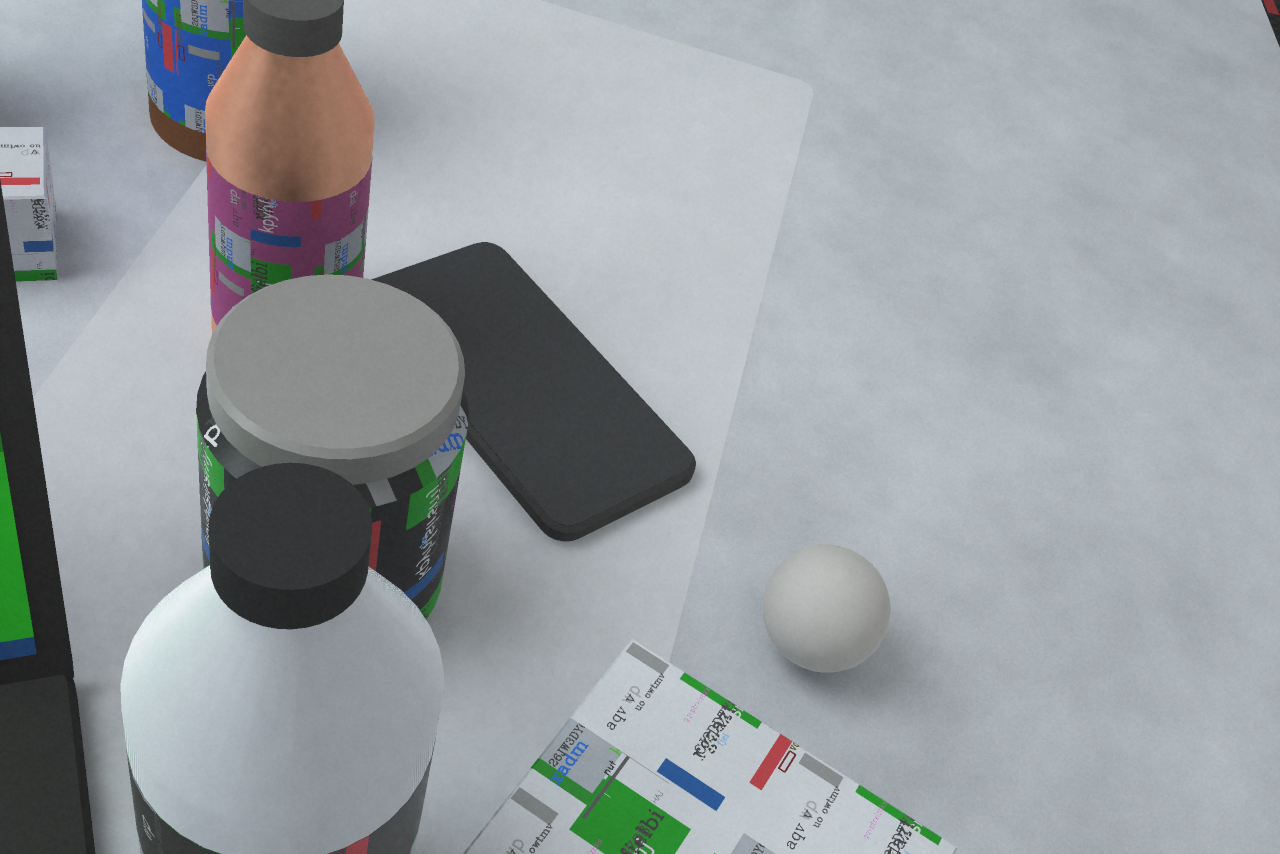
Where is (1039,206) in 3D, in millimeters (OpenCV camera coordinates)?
(195, -108, 700)

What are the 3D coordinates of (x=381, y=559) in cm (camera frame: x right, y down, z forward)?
(-7.5, 3.8, 41.4)

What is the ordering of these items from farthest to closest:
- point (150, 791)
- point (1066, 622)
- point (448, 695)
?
point (1066, 622) > point (448, 695) > point (150, 791)

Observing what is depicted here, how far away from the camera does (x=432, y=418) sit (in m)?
0.392

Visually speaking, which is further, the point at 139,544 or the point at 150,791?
the point at 139,544

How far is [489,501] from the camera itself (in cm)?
51.2

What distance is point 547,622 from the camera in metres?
0.483

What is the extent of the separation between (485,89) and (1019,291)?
10.41 inches

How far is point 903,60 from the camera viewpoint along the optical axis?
2.508ft

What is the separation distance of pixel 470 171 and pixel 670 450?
178mm

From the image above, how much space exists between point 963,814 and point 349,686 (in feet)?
0.834

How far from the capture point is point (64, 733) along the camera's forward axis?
16.18 inches

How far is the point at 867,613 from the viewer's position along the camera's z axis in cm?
46.5

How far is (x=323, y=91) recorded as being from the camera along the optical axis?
1.473 ft

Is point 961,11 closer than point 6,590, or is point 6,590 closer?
point 6,590

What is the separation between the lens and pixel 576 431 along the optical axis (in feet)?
1.744

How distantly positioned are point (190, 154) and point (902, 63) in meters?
0.374
